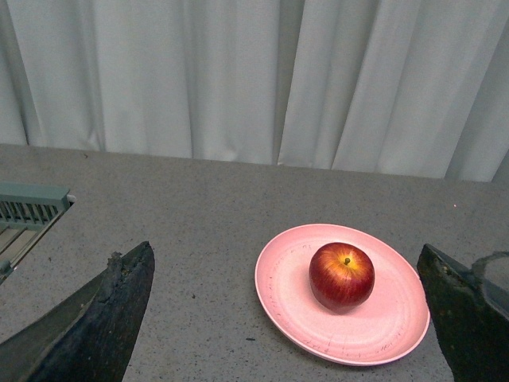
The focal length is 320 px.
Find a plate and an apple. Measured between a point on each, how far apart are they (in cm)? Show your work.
Plate: pixel (378, 332), depth ≈ 38.3 cm
Apple: pixel (342, 270), depth ≈ 37.2 cm
Difference in the image plane ≈ 9.1 cm
Depth difference = 38.3 − 37.2 = 1.1 cm
Total distance = √(difference in the image plane² + depth difference²) = √(9.1² + 1.1²) = 9.2 cm
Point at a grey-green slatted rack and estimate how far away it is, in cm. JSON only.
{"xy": [30, 207], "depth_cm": 58.2}
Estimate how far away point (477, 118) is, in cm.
67.3
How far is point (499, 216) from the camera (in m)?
0.62
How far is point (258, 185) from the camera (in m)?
0.66
